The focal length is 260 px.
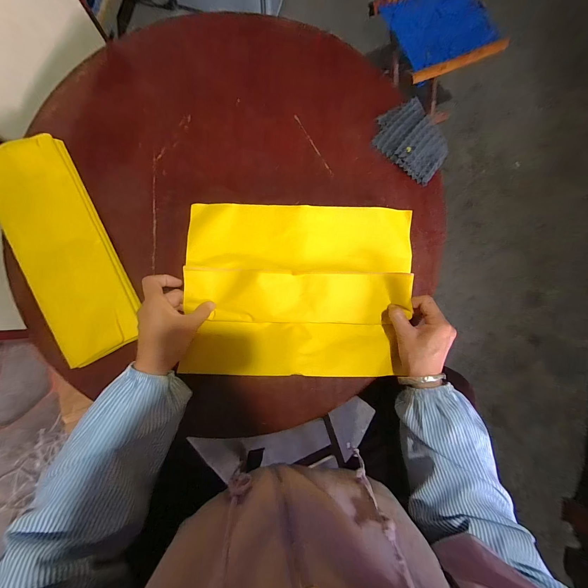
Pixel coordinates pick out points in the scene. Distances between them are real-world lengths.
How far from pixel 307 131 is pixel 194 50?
10.63 inches

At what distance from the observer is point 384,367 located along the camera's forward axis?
0.405 metres

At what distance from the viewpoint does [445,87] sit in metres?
1.027

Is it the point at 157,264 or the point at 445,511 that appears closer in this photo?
the point at 445,511

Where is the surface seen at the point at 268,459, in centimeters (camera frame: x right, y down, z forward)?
(-8.6, 54.7, 86.2)

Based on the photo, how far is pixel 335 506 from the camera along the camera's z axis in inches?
9.65

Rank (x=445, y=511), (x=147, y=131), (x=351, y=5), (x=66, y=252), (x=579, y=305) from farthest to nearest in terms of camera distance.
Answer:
(x=351, y=5) > (x=579, y=305) > (x=147, y=131) > (x=66, y=252) > (x=445, y=511)

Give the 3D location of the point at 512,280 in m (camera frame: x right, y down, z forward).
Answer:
(0.836, -0.052, 0.998)

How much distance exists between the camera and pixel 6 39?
43.9 cm

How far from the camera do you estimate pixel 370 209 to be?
1.356 feet

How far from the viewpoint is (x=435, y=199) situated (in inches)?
18.34

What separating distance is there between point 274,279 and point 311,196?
0.180 m

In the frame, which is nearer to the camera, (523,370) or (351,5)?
(523,370)

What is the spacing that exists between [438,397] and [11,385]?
4.105 ft

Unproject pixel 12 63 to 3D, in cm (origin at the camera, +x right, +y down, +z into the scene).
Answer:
(-49.0, -40.1, 45.3)

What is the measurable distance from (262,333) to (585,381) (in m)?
1.262

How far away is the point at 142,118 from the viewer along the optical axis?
45.4 cm

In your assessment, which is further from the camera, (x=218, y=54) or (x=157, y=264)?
(x=218, y=54)

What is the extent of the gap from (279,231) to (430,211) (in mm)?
276

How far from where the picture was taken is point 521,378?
1.023 m

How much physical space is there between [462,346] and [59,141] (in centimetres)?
121.2

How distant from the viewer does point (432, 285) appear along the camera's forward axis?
0.442 metres

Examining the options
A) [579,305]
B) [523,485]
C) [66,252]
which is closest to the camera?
[66,252]
